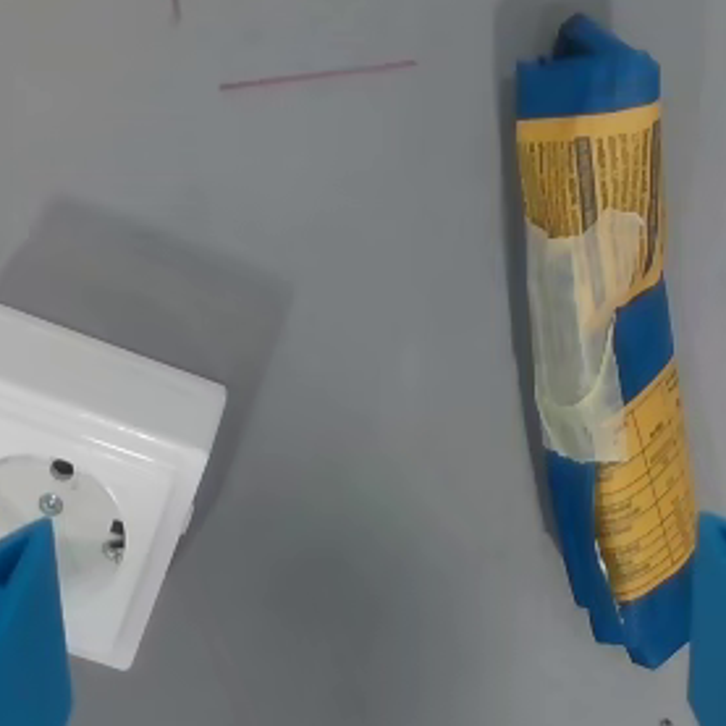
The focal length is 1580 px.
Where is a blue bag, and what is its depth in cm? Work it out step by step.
Position in the image: (606, 336)
Opposite edges: (578, 16), (631, 659)
Apparent span = √((631 − 578)² + (659 − 16)²) = 645 px
True span ≈ 15.5 cm
Depth = focal length × true span / apparent span = 1580 × 15.5 / 645 = 38.0 cm
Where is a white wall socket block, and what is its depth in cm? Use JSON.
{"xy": [58, 480], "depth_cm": 37.3}
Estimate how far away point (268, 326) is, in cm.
39.4
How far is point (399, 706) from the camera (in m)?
0.443
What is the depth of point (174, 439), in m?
0.360
